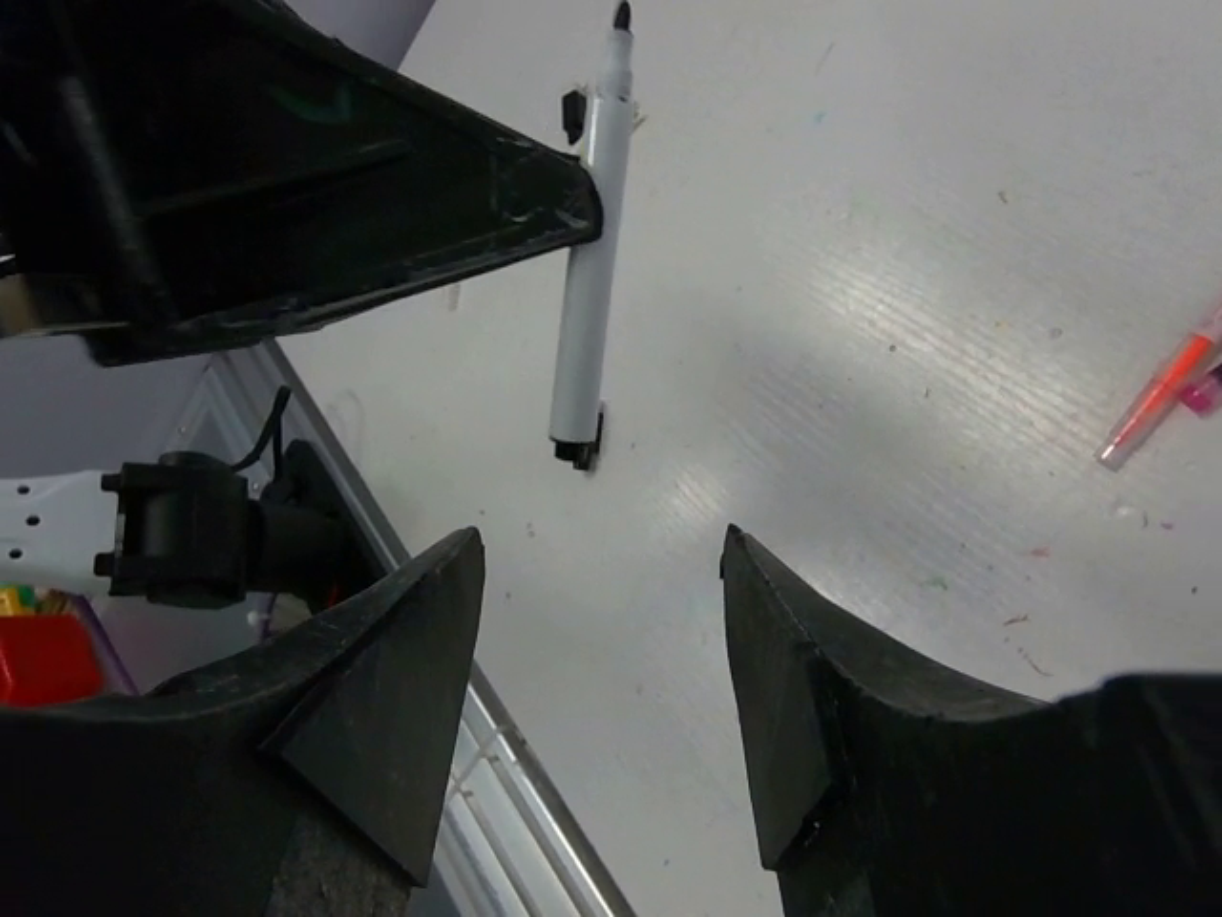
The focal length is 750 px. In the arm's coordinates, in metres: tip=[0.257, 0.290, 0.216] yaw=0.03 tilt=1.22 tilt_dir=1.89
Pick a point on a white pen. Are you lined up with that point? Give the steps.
White pen: at (587, 266)
Spot straight below the gripper: (918, 598)
Gap right in the image ≈ 0.008 m (as if seen from straight overhead; perspective puts the point's pixel left of the landing spot)
Gap up in the image ≈ 0.053 m
Image right, in the arm's axes = (cos(yaw), sin(yaw)) = (cos(0.03), sin(0.03)) = (1.000, 0.030)
Image up, in the arm's axes = (-sin(yaw), cos(yaw)) = (-0.030, 1.000)
Move = gap right · image right + gap up · image up = 0.008 · (1.000, 0.030) + 0.053 · (-0.030, 1.000) = (0.006, 0.053) m
Goal = tip + move = (0.257, 0.290) + (0.006, 0.053) = (0.263, 0.343) m
Length of the move = √(0.006² + 0.053²) = 0.053 m
Lined up (within 0.02 m)? 0.053 ≥ 0.02, so no
